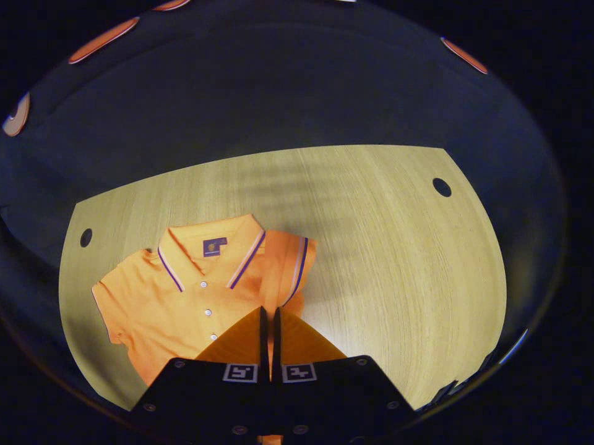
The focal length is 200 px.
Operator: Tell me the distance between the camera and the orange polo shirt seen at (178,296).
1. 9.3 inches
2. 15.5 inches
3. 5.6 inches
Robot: 1
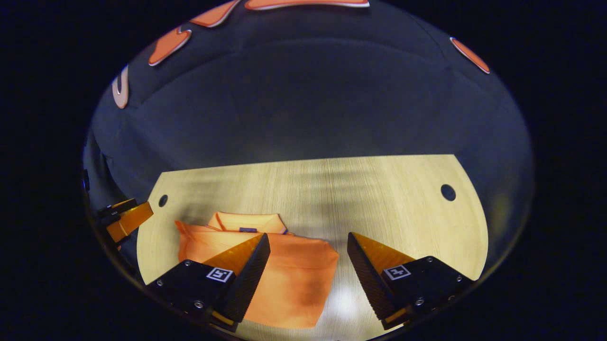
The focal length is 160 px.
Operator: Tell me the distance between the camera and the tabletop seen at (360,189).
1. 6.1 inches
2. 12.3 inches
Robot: 2
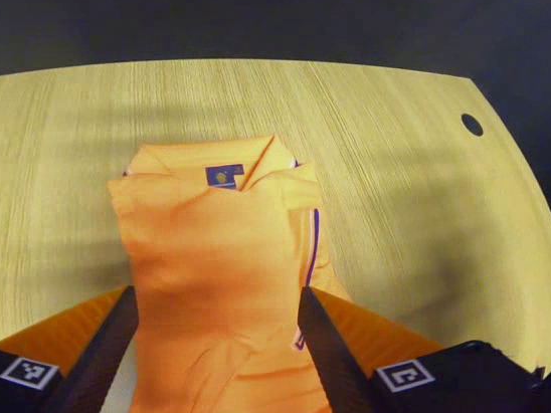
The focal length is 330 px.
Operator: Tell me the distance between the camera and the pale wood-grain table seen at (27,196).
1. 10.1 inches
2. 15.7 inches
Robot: 1
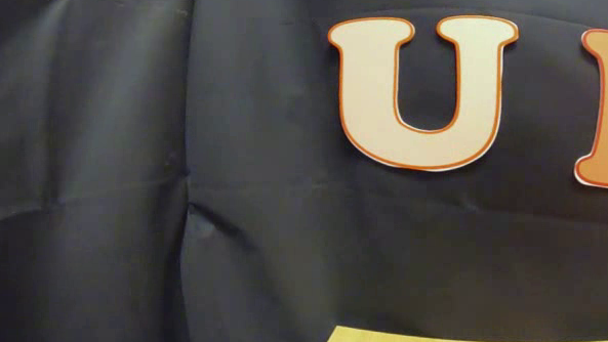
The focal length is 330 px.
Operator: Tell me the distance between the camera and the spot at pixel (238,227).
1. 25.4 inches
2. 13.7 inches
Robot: 1
